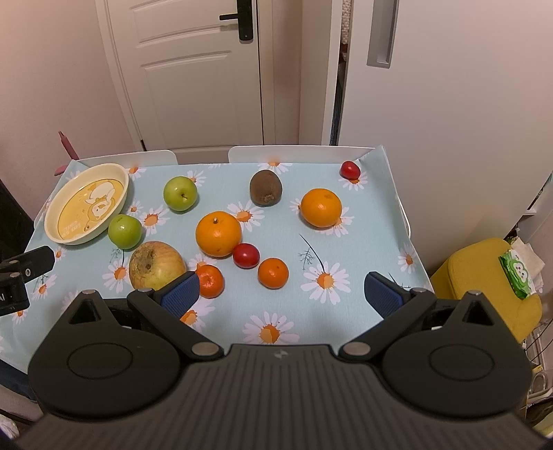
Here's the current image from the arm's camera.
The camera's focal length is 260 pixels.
Which lies at the greater depth: the big yellowish apple at (157, 264) or the light blue daisy cloth at (325, 242)? Return JSON.
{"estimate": "light blue daisy cloth"}
What distance is the kiwi at (265, 188) from the camera at? (Unit: m) Return JSON.
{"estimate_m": 0.380}
between the spot at pixel (209, 203) and the yellow stool at (484, 277) which is further from camera
Return JSON.
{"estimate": "yellow stool at (484, 277)"}
